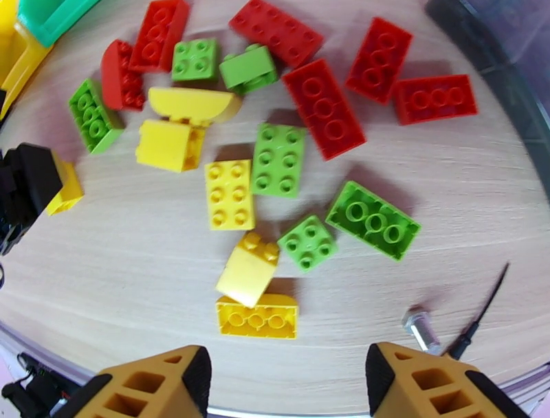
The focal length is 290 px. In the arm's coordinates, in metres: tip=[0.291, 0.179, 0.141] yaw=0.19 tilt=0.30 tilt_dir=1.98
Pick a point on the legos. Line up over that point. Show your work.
Legos: pixel (278, 162)
Spot straight below the gripper: (299, 257)
Error right in the picture ≈ -0.013 m
Error up in the picture ≈ 0.065 m
Picture right, in the arm's axes = (cos(yaw), sin(yaw)) = (cos(0.19), sin(0.19)) = (0.982, 0.189)
Picture up, in the arm's axes = (-sin(yaw), cos(yaw)) = (-0.189, 0.982)
Move = error right × picture right + error up × picture up = -0.013 × (0.982, 0.189) + 0.065 × (-0.189, 0.982) = (-0.025, 0.061) m
New position = tip + move = (0.291, 0.179) + (-0.025, 0.061) = (0.266, 0.240) m
Distance to move = √((-0.025)² + 0.061²) = 0.066 m
Lined up before moving (within 0.02 m)? 0.066 ≥ 0.02, so no
